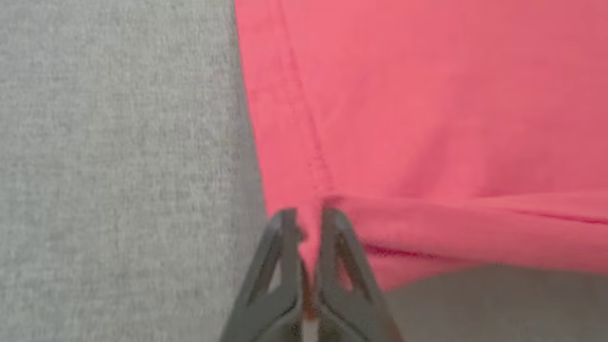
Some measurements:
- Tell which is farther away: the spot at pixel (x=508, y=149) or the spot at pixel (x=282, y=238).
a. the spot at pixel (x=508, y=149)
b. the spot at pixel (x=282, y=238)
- a
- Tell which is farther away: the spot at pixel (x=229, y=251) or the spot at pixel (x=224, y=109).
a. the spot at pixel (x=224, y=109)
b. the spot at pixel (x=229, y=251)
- a
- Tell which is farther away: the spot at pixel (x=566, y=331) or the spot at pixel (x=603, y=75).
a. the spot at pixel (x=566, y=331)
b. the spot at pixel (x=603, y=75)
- b
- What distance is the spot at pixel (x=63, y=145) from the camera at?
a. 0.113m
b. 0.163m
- b
